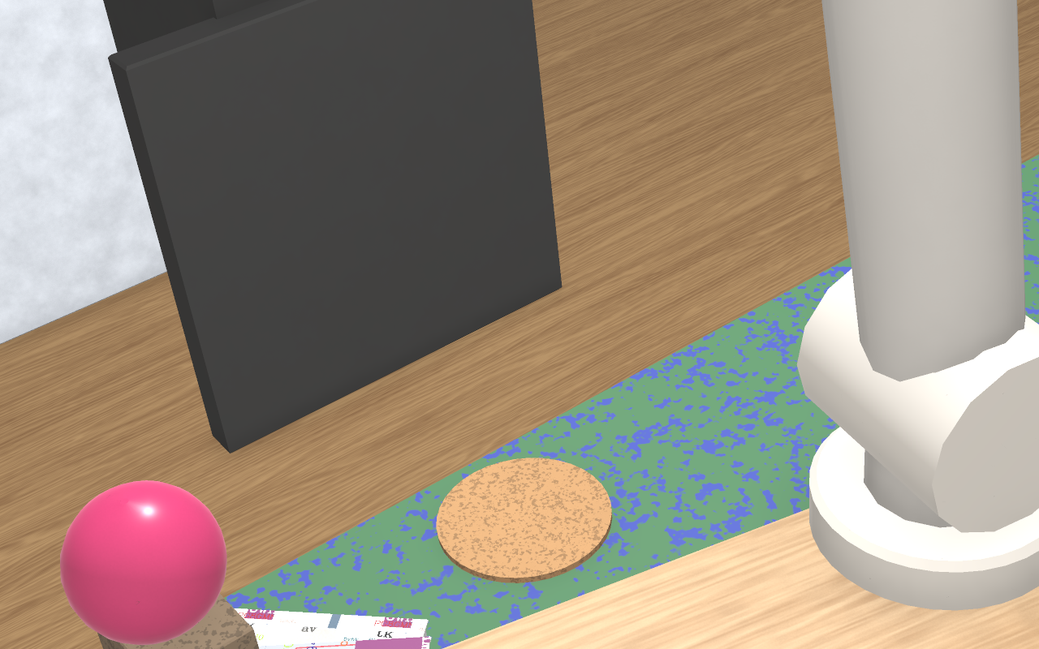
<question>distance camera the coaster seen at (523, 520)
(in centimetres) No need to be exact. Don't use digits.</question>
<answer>Ninety centimetres.</answer>
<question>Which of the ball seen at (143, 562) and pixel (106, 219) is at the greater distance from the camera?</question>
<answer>Pixel (106, 219).</answer>
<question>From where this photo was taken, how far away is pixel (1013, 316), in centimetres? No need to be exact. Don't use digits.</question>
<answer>Seventy-five centimetres.</answer>
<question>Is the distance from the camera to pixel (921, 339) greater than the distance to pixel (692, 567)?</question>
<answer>No.</answer>
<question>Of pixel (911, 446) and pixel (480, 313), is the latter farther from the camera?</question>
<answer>Yes.</answer>
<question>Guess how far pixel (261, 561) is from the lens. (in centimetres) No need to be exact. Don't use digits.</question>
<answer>Two hundred seventeen centimetres.</answer>
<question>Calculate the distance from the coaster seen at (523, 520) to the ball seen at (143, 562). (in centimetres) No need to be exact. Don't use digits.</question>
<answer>Thirty-two centimetres.</answer>
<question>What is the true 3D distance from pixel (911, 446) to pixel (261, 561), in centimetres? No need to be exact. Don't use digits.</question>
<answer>One hundred fifty-three centimetres.</answer>
